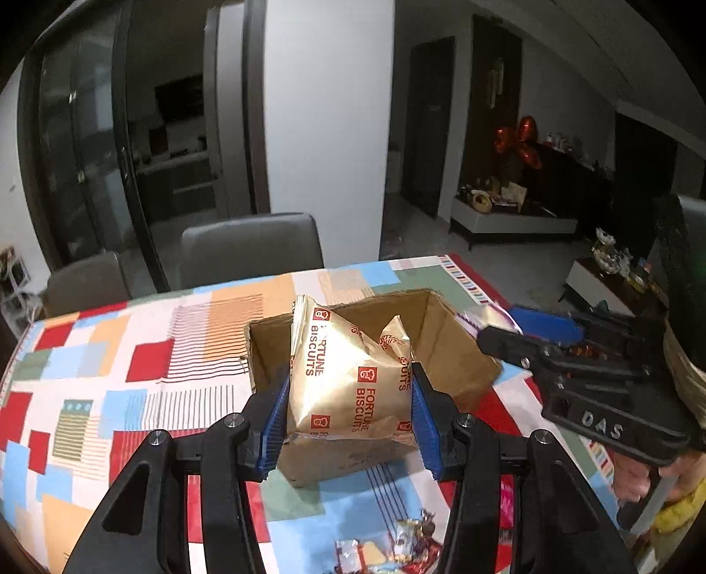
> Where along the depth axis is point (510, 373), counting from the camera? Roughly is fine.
406 millimetres
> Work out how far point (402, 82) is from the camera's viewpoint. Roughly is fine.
2534 millimetres
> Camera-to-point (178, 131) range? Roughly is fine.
2413 millimetres
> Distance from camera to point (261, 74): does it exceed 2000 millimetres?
no
